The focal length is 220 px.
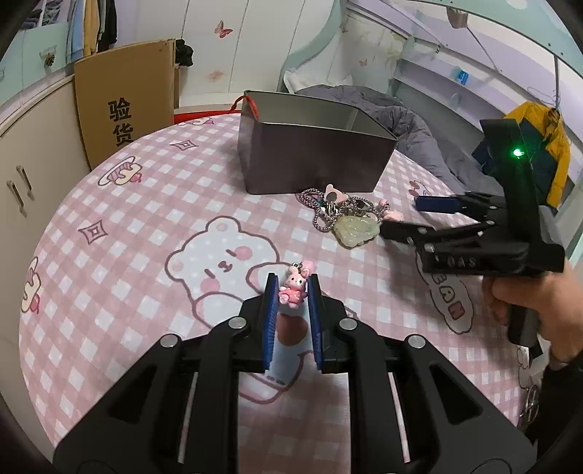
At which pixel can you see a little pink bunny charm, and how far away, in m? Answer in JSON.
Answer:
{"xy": [292, 290], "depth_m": 0.129}

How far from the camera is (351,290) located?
150 mm

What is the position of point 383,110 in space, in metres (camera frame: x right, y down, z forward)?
(0.503, -0.638, 1.065)

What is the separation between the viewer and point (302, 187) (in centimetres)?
20.6

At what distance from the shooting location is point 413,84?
1.576 m

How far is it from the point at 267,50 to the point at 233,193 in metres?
1.630

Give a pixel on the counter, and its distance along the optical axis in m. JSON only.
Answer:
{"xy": [146, 226], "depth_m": 0.145}

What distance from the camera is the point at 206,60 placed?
1.146 meters

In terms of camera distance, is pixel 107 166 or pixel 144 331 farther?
pixel 107 166

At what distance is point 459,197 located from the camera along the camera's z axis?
0.190 m

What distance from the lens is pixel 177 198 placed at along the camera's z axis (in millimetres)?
171

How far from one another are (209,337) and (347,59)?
2079 mm

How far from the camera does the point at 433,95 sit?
1.424m

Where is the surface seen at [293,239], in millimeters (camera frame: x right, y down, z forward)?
(0, 11, 170)

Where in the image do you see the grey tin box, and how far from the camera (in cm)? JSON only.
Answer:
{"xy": [310, 153], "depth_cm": 17.9}

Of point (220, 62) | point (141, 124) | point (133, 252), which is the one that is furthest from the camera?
point (220, 62)

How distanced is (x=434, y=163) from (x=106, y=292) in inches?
37.77

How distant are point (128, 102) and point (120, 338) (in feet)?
3.163

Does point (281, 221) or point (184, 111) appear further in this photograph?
point (184, 111)

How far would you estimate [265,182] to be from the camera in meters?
0.189
